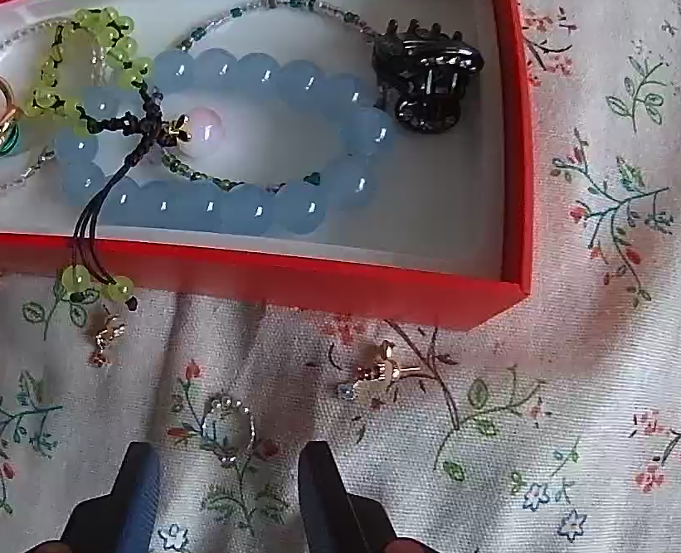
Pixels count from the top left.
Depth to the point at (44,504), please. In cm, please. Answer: Its depth is about 13.2 cm.
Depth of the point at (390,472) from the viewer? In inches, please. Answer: About 5.1 in.
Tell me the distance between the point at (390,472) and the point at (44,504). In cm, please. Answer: Roughly 11.1 cm.
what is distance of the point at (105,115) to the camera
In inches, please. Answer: Looks like 4.3 in.
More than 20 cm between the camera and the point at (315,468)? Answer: No
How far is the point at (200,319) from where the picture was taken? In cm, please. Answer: I'd estimate 14.9 cm.
